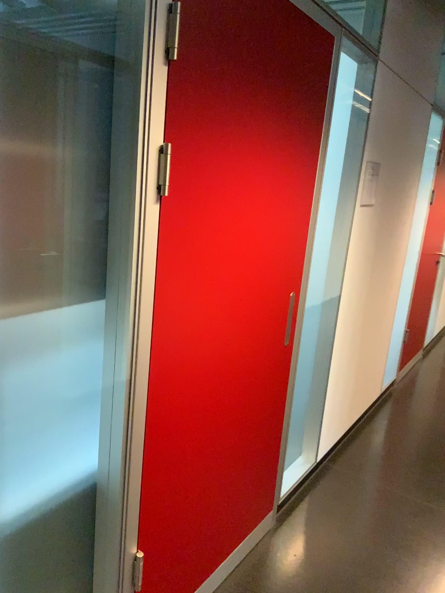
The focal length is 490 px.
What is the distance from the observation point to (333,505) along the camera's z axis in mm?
2486

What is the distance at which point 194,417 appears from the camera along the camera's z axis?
61.4 inches

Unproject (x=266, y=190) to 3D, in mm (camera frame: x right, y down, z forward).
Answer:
(150, -334, 1645)

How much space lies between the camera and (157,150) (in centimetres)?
116

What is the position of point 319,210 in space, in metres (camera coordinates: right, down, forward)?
(0.46, -0.37, 2.29)

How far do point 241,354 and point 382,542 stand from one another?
1.26 meters

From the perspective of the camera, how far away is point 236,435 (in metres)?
1.83

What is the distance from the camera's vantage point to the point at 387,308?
3.43m

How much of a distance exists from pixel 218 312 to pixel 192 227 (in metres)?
0.33

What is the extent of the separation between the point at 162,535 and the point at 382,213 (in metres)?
2.12

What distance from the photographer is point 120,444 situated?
1.29 meters

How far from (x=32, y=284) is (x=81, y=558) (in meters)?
0.82

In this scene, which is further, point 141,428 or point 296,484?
point 296,484

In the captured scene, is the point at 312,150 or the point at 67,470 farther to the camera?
the point at 312,150

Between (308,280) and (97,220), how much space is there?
4.11 feet

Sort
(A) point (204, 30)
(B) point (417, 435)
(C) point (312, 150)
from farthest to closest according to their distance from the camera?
(B) point (417, 435) > (C) point (312, 150) > (A) point (204, 30)

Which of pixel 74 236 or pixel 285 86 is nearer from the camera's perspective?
pixel 74 236

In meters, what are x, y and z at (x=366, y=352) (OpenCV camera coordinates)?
(0.94, 0.41, 3.22)

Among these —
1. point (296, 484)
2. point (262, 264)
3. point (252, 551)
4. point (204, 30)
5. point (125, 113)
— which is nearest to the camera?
point (125, 113)

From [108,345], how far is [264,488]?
1.26 m

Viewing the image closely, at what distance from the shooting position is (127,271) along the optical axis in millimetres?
1190

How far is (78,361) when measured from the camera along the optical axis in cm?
122

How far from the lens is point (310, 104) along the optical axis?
1.80m
